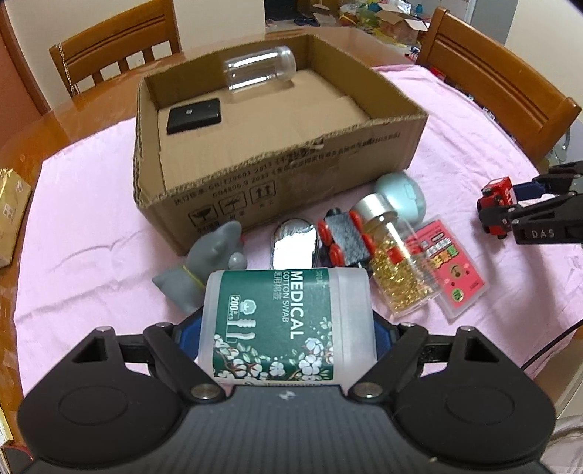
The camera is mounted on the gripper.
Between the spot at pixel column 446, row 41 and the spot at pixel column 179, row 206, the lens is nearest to the spot at pixel column 179, row 206.
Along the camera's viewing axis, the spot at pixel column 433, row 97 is 36.3 centimeters out.
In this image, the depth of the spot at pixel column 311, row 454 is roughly 3.9 centimeters.
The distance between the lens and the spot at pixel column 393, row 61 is 43.9 centimeters.
